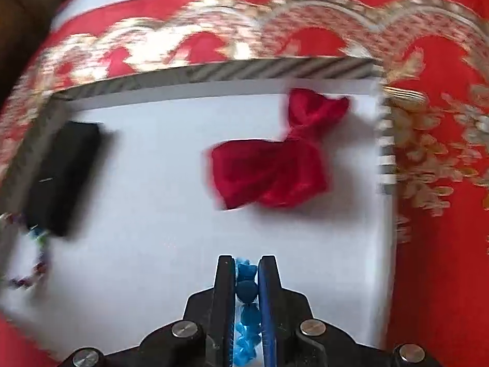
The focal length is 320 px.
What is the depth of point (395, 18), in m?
0.23
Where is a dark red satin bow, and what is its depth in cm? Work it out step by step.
Position in the image: (278, 174)
Edge pixels: (224, 203), (347, 111)
Span in pixels = √((347 − 224)² + (203 − 111)²) = 154 px
True span ≈ 9.6 cm
Depth = focal length × true span / span in pixels = 320 × 9.6 / 154 = 19.9 cm
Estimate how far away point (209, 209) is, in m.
0.21
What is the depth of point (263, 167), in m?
0.19
